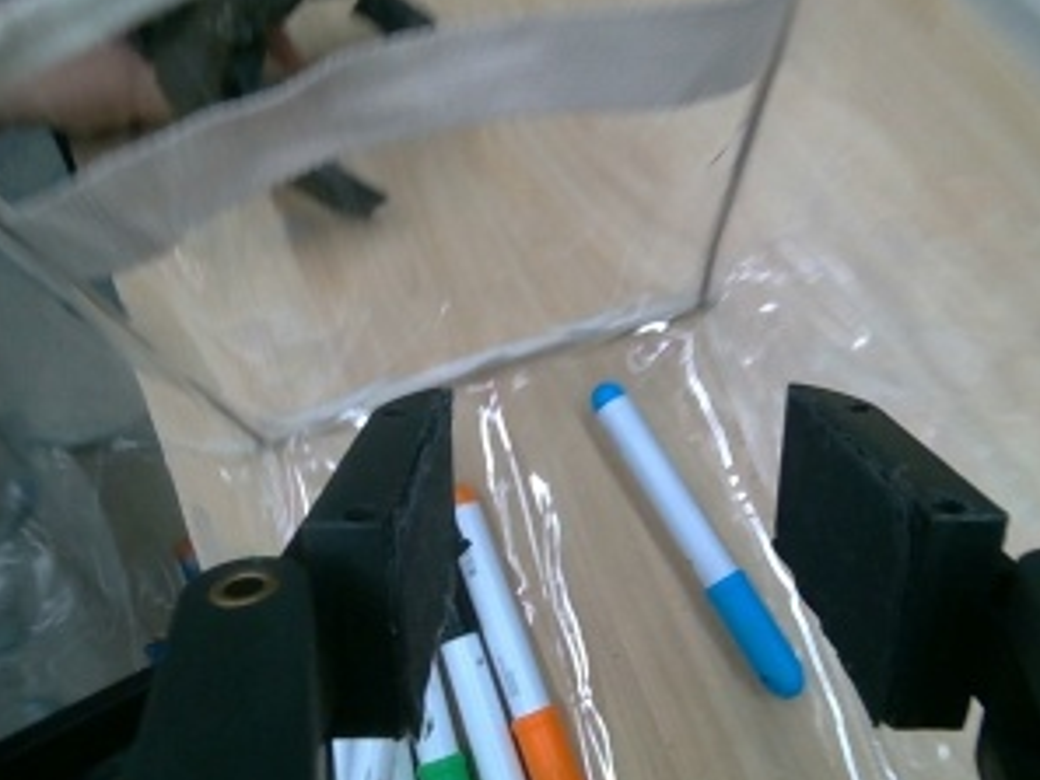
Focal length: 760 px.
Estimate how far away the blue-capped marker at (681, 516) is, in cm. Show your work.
Actual span ≈ 13.6 cm
Edge pixels: (597, 386), (796, 695)
Apparent span = sqrt((796 - 597)^2 + (695 - 386)^2) = 368 px
Depth = focal length * actual span / apparent span = 760 * 13.6 / 368 = 28.1 cm
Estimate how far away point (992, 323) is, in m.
0.326
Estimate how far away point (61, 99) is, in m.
0.355
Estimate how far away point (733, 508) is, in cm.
30.3
